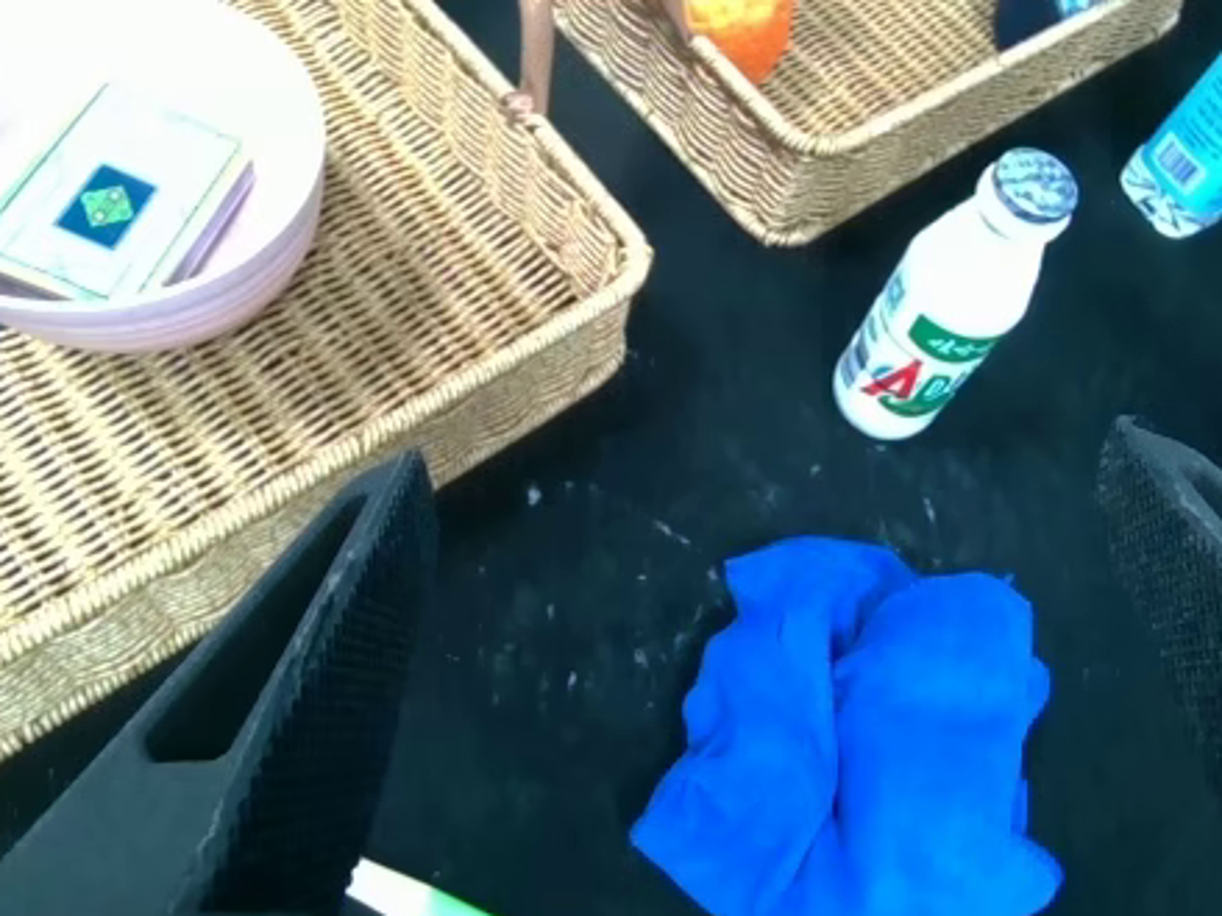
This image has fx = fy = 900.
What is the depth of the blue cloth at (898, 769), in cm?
32.1
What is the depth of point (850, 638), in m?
0.345
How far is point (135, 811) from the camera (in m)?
0.069
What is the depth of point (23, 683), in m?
0.273
